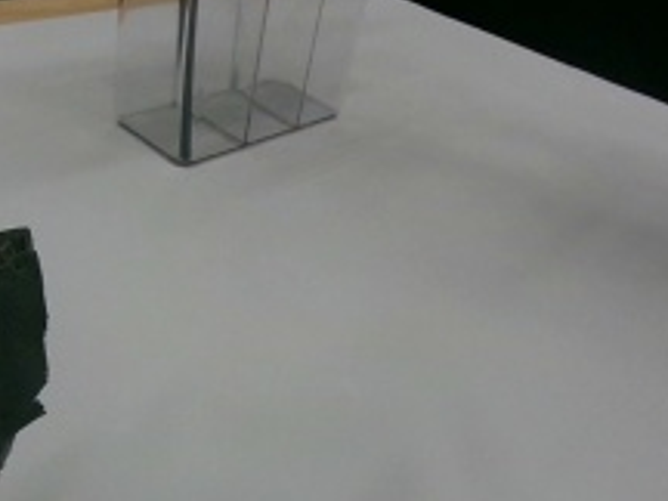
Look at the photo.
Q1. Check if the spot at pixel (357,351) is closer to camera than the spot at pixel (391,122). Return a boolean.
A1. True

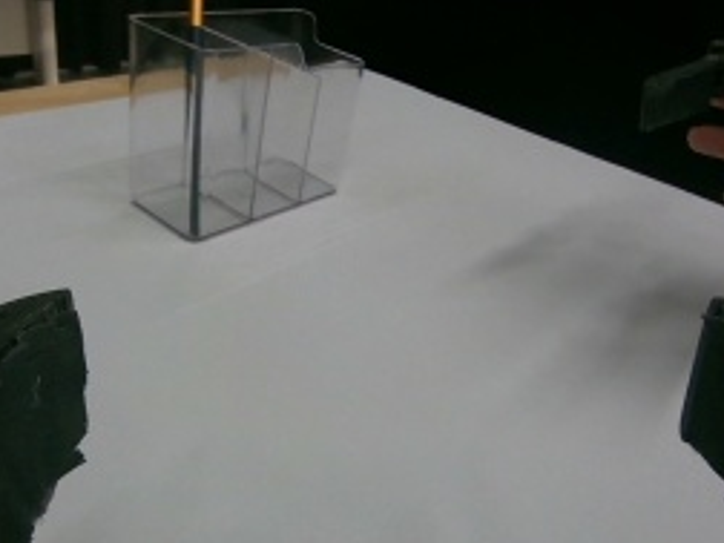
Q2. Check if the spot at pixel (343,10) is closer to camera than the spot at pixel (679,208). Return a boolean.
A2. False

